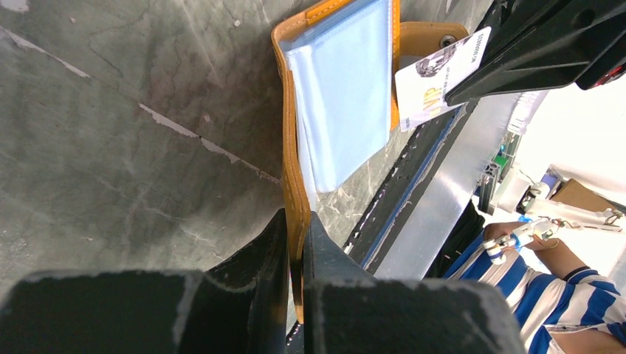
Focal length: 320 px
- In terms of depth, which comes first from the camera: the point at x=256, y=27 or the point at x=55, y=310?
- the point at x=55, y=310
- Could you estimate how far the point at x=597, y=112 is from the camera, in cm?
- approx. 133.6cm
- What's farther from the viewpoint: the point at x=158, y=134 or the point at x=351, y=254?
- the point at x=351, y=254
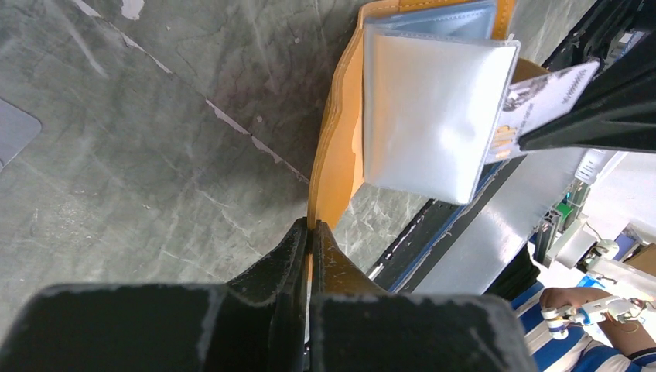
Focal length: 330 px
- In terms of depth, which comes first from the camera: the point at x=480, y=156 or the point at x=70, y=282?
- the point at x=70, y=282
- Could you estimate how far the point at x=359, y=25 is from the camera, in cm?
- approx. 14.9cm
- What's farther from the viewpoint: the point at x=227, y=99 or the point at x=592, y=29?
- the point at x=592, y=29
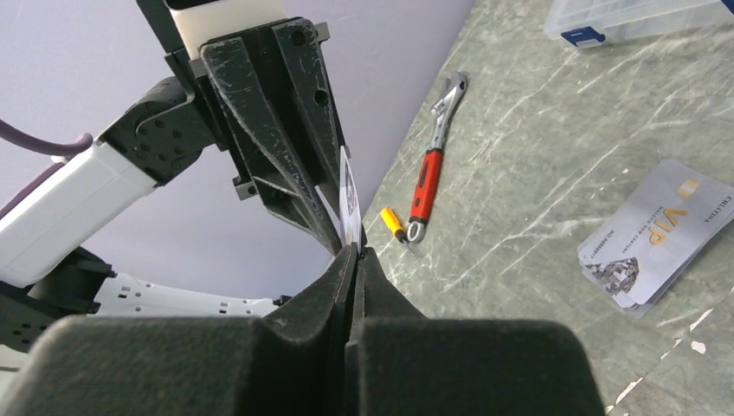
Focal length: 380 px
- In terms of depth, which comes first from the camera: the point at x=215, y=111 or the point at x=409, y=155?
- the point at x=215, y=111
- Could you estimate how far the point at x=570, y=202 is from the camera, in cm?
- approx. 31.8cm
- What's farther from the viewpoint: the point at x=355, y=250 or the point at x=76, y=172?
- the point at x=76, y=172
